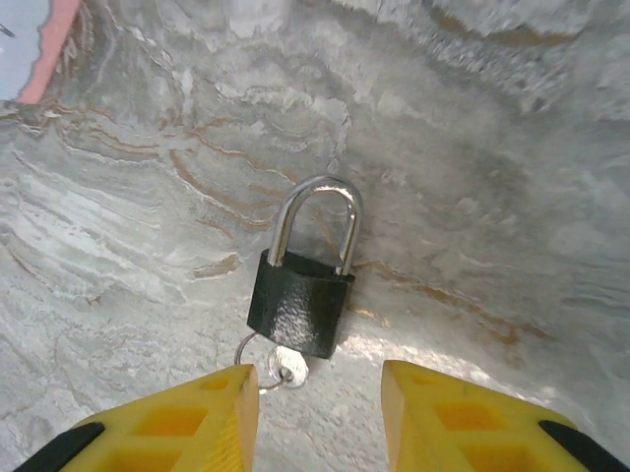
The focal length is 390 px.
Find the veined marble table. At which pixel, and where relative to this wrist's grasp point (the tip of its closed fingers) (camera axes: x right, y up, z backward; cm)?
[492, 197], offset (4.7, 4.6, -1.2)

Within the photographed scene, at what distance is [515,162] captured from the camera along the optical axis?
102mm

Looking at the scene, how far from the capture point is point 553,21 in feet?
0.307

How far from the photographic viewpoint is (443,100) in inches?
4.21

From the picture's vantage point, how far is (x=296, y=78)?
0.125 metres

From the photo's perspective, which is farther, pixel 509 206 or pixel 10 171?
pixel 10 171

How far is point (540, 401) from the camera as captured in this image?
108mm

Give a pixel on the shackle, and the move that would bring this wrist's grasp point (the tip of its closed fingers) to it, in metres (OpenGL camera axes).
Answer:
[315, 221], offset (-0.001, 0.040, -0.036)

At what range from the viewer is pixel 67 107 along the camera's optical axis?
17.4 centimetres

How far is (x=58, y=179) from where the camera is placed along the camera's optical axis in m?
0.185

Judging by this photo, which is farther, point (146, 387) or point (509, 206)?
point (146, 387)

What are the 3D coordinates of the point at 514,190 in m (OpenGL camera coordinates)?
(0.053, 0.012, -0.103)

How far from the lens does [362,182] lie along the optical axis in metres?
0.120

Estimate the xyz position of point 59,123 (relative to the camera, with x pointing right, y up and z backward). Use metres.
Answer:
(-0.120, 0.053, -0.178)

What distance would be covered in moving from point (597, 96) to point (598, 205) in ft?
0.086

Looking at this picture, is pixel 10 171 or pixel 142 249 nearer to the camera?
pixel 142 249

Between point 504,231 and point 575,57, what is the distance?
4.6cm

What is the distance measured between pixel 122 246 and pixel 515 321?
0.519 ft

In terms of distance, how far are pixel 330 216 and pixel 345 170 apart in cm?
1.6
